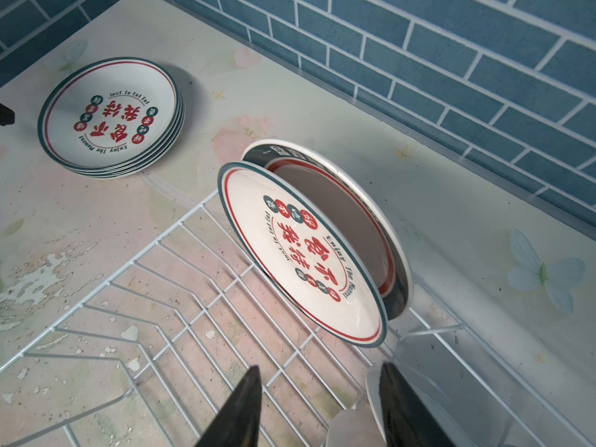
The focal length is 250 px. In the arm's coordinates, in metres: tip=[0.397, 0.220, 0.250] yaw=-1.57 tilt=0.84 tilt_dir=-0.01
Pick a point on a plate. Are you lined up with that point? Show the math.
Plate: at (297, 246)
Where the gripper would land if lowered straight down: (311, 352)
Offset right in the picture: about -0.014 m
Offset up in the picture: about 0.094 m
Picture right, in the arm's axes = (cos(yaw), sin(yaw)) = (cos(-1.57), sin(-1.57)) = (0.001, -1.000)
Picture up, in the arm's axes = (-sin(yaw), cos(yaw)) = (1.000, 0.001)
Move = offset right * picture right + offset up * picture up = -0.014 * (0.001, -1.000) + 0.094 * (1.000, 0.001) = (0.094, 0.014) m
Target = tip + move = (0.397, 0.220) + (0.094, 0.014) = (0.491, 0.234) m
Distance to move = sqrt(0.094^2 + 0.014^2) = 0.095 m
Lined up (within 0.02 m)? 0.095 >= 0.02, so no
